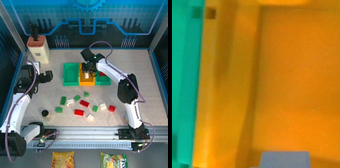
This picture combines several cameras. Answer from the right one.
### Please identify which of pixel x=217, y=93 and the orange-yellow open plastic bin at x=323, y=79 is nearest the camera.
pixel x=217, y=93

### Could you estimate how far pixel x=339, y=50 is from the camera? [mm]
roughly 188 mm

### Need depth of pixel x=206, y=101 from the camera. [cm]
roughly 14 cm

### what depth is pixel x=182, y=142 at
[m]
roughly 0.14 m

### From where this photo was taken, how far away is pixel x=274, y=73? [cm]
roughly 20 cm

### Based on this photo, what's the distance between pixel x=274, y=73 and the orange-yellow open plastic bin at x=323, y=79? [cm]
roughly 4 cm

